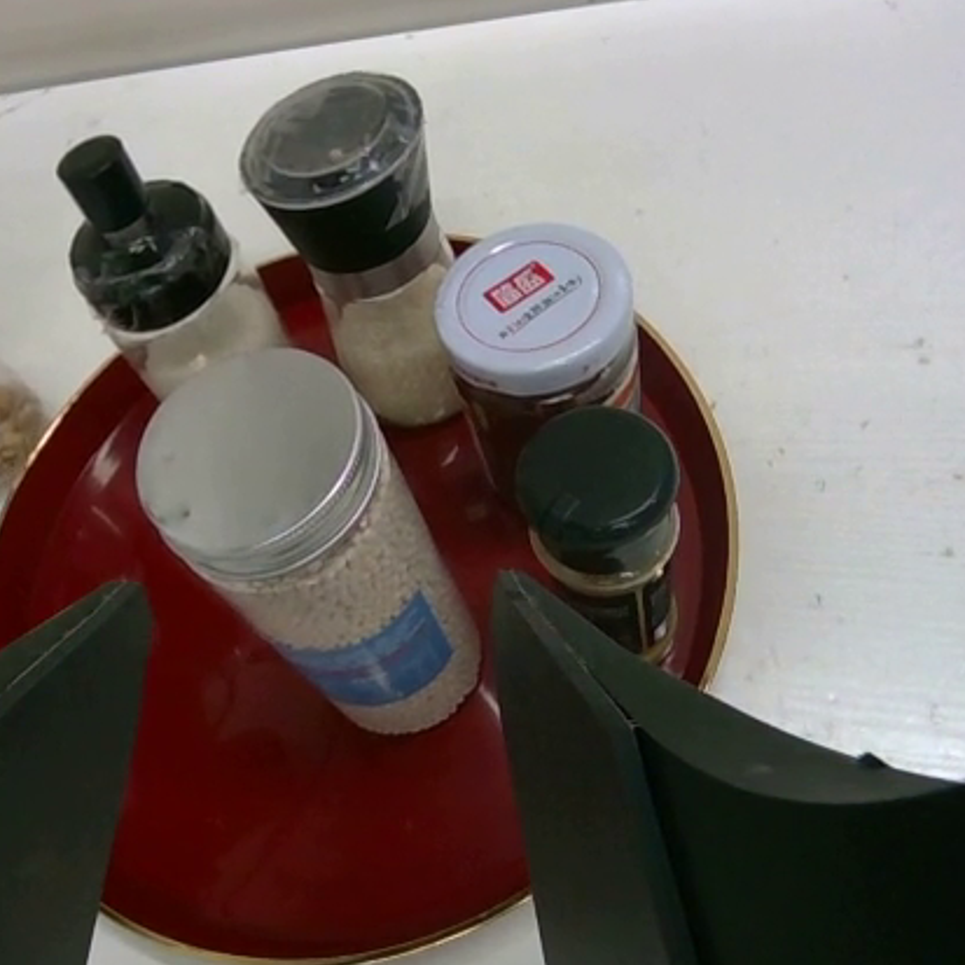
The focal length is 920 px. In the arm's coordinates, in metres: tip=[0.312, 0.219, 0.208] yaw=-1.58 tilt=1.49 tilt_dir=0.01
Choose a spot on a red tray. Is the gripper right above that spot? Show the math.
Red tray: pixel (288, 837)
Going straight down, the gripper lands at: (520, 853)
Offset right in the picture ≈ -0.079 m
Offset up in the picture ≈ 0.011 m
Picture right, in the arm's axes = (cos(yaw), sin(yaw)) = (cos(-1.58), sin(-1.58)) = (-0.009, -1.000)
Picture up, in the arm's axes = (-sin(yaw), cos(yaw)) = (1.000, -0.009)
Move = offset right × picture right + offset up × picture up = -0.079 × (-0.009, -1.000) + 0.011 × (1.000, -0.009) = (0.012, 0.079) m
Target = tip + move = (0.312, 0.219) + (0.012, 0.079) = (0.324, 0.298) m
Length of the move = √(0.012² + 0.079²) = 0.080 m
Lined up (within 0.02 m)? 0.080 ≥ 0.02, so no
